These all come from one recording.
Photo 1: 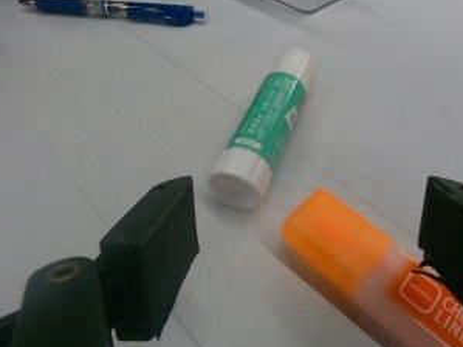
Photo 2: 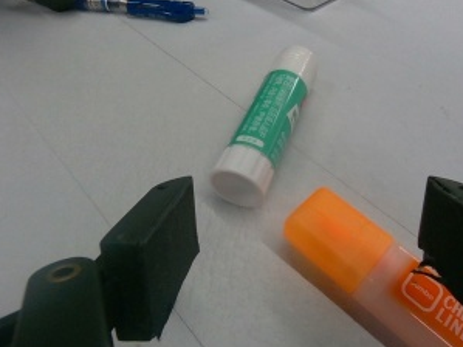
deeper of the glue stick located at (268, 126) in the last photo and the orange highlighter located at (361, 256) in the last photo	The glue stick
